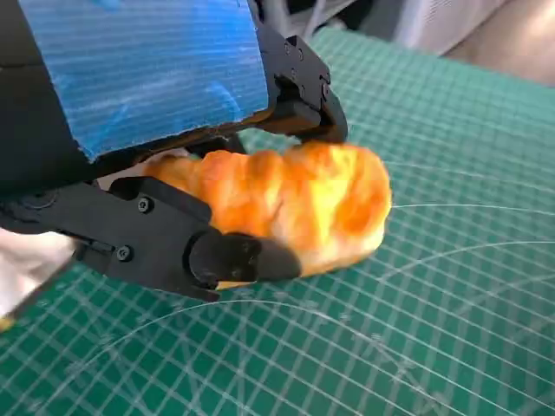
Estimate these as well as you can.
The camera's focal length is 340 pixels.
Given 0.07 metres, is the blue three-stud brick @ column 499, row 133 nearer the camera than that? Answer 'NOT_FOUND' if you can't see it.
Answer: NOT_FOUND
Please report the distance between the lens and the point at column 532, row 277. In metres, please. Round it. Number only.
Answer: 0.16
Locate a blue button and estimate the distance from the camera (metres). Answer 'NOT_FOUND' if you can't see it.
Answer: NOT_FOUND
